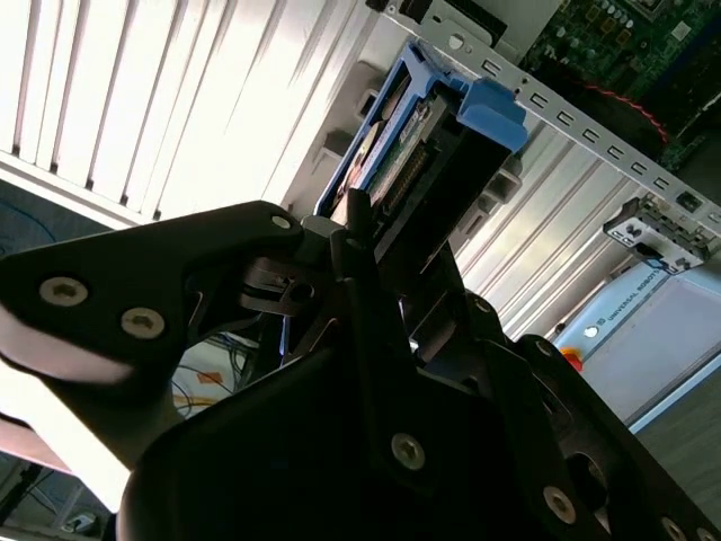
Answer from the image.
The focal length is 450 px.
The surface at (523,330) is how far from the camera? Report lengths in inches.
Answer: 23.6 in.
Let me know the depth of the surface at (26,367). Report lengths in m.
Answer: 0.066 m.
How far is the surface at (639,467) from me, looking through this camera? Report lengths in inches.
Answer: 3.5 in.
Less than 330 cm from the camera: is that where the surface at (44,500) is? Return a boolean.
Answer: True
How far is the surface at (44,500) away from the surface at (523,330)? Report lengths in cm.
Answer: 277.6 cm.
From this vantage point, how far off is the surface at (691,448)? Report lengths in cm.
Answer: 203.3 cm.
